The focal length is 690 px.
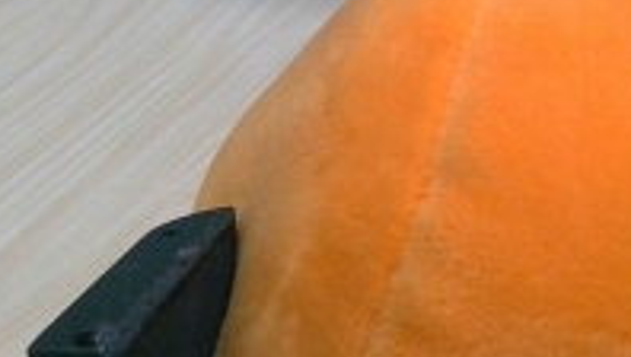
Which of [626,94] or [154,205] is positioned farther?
[154,205]

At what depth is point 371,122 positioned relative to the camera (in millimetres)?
81

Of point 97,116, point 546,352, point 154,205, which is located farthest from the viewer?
point 97,116

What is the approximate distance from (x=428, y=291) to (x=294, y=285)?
0.055 feet

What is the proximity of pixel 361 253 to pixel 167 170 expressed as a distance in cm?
17.6

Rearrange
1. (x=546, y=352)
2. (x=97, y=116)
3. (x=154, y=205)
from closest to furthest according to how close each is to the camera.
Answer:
(x=546, y=352) < (x=154, y=205) < (x=97, y=116)

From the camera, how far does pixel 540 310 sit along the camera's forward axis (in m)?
0.07

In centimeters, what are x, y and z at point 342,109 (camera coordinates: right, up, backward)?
(0.4, 0.8, -8.5)

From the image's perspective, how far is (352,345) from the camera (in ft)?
0.24

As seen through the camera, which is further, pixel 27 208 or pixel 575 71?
pixel 27 208

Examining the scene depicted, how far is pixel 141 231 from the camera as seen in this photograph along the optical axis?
0.737 ft

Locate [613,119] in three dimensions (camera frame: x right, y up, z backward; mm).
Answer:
(34, 7, -75)

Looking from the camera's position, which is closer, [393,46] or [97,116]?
[393,46]

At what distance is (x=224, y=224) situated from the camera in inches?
3.52

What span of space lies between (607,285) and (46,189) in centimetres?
21.0

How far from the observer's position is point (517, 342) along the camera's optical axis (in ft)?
0.23

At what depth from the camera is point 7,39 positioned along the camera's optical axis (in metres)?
0.31

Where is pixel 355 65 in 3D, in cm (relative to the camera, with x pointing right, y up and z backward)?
(0.5, 1.4, -8.7)

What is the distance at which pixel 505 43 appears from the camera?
80 millimetres

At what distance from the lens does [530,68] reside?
0.257 ft

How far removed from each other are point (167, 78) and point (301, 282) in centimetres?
21.3

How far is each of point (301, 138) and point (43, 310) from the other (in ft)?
0.48
